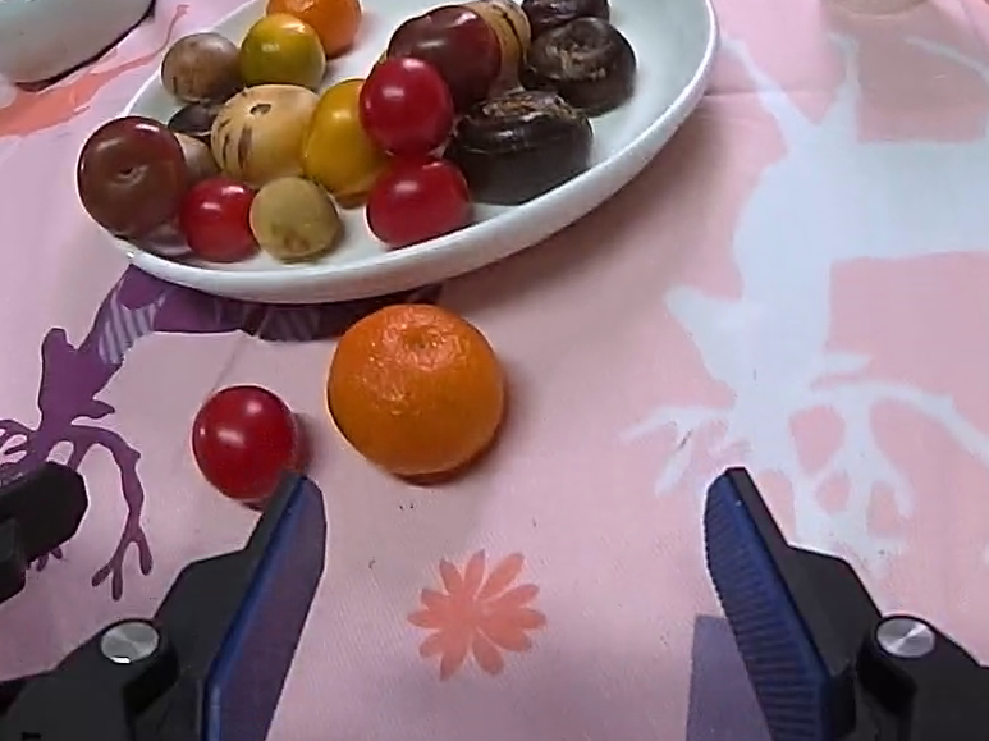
Suppose a toy car drives from the small red tomato at [248, 435] straight to the photo's left side. Does it have to cross the middle of the photo?
A: no
B: yes

A

After rotating the image a quarter turn to the right, would the bright red tomato at [404, 100] sit above or below the small red tomato at [248, 435]?
A: below
B: above

A

If fog creeps into the image from the top edge, which of the bright red tomato at [404, 100] or the small red tomato at [248, 435] is swallowed first?
A: the small red tomato
B: the bright red tomato

B

